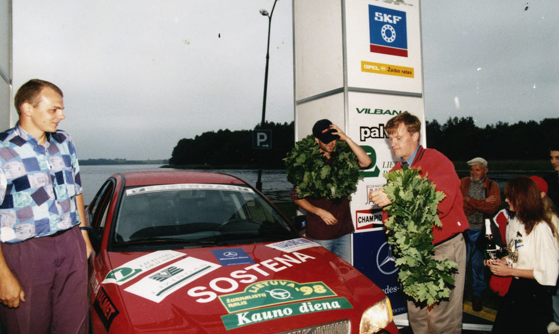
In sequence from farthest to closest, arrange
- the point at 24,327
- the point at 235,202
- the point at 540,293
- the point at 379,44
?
1. the point at 379,44
2. the point at 235,202
3. the point at 540,293
4. the point at 24,327

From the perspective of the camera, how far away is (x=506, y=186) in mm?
3061

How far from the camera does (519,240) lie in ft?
9.23

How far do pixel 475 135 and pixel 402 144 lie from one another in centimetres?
7722

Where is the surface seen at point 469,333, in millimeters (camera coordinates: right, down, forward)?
(1985, 1739, 3736)

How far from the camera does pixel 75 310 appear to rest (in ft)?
7.70

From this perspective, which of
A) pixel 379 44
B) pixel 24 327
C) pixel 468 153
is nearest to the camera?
pixel 24 327

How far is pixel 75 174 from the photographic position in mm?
2607

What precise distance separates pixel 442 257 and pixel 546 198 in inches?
43.5

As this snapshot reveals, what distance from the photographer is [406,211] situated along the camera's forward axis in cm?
253

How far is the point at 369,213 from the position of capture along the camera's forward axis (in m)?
4.22

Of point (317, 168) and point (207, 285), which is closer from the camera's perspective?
point (207, 285)

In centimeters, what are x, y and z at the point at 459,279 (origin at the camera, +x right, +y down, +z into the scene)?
(130, 81, 260)

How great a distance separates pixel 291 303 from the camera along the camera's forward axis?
206 cm

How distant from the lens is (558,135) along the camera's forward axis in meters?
3.68

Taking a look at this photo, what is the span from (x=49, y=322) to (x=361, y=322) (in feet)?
6.35

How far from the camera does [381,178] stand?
4375mm

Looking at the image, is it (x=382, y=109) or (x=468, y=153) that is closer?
(x=382, y=109)

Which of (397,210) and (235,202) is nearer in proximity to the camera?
(397,210)

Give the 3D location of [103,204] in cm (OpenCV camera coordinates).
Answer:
(-172, 37, 350)

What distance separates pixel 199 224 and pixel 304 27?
3164mm

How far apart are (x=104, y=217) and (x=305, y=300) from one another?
196cm

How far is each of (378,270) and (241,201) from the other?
73.7 inches
